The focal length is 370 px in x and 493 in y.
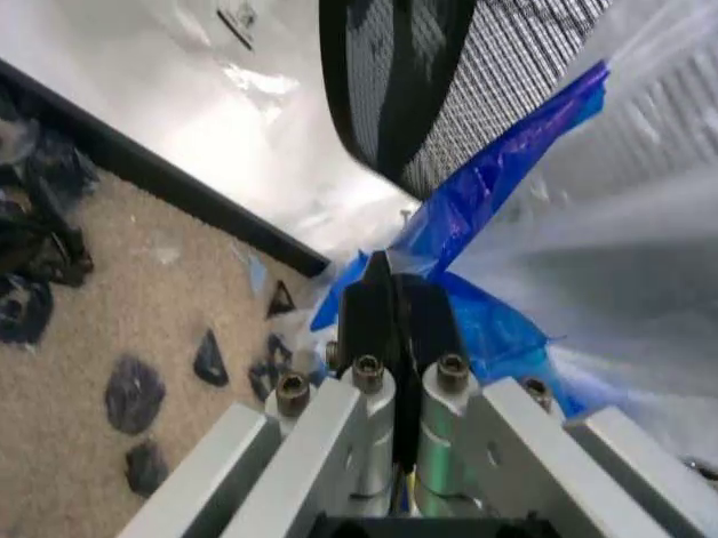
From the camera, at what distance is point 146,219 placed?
0.456m

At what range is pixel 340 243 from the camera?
659mm

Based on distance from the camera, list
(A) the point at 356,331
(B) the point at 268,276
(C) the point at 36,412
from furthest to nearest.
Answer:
(B) the point at 268,276 → (C) the point at 36,412 → (A) the point at 356,331

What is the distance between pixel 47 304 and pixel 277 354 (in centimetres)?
29.7

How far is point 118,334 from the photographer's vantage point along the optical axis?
39.1 centimetres

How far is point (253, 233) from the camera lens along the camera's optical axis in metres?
0.577

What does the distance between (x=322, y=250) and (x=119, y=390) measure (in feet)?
1.190

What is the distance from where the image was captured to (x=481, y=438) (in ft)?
0.255

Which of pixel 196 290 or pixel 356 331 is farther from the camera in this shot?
pixel 196 290

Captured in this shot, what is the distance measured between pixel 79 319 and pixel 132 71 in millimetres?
192

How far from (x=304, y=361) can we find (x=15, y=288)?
37.1 cm

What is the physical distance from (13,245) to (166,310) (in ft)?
0.493

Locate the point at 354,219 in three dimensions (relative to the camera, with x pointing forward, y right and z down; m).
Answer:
(0.619, -0.006, -0.061)

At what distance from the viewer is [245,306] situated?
1.811 feet

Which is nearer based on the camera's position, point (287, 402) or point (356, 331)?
point (287, 402)

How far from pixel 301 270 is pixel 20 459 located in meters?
0.433

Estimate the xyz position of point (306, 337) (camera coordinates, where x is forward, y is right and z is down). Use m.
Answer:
(0.588, -0.082, 0.082)

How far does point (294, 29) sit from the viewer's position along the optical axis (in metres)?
0.347

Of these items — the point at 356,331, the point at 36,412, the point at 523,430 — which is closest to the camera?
the point at 523,430

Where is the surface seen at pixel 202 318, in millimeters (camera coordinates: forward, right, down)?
(486, -206, 49)

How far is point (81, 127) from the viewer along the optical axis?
385 millimetres

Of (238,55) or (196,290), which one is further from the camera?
(196,290)

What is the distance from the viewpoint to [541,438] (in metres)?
0.066
